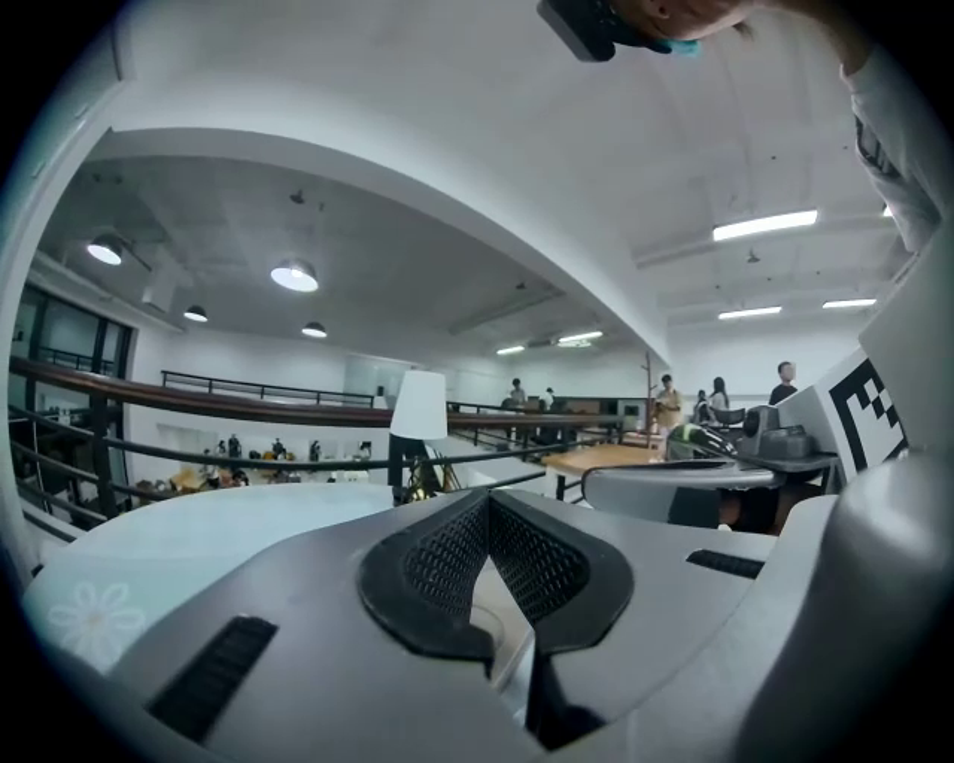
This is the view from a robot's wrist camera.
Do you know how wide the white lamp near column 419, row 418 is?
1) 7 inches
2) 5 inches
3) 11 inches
2)
